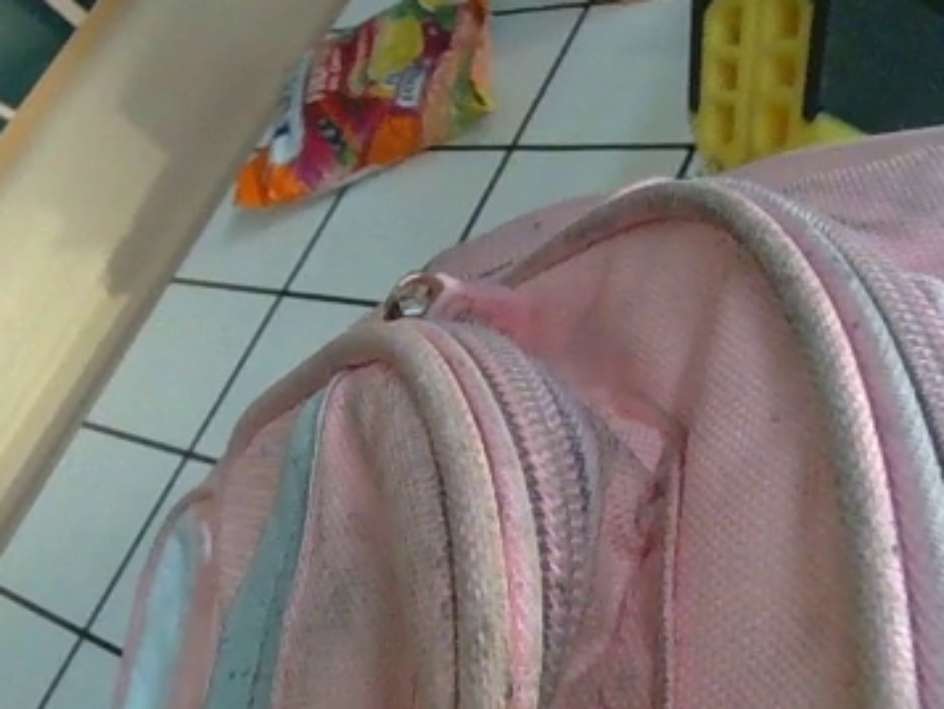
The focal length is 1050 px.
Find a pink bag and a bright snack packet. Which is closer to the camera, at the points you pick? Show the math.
Pink bag: pixel (823, 501), depth ≈ 9.2 cm
Bright snack packet: pixel (392, 85), depth ≈ 54.2 cm
Compare the depths: 9.2 < 54.2
Closer to the camera: pink bag
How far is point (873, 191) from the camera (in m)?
0.119
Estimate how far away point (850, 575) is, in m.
0.087
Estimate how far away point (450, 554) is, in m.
0.088
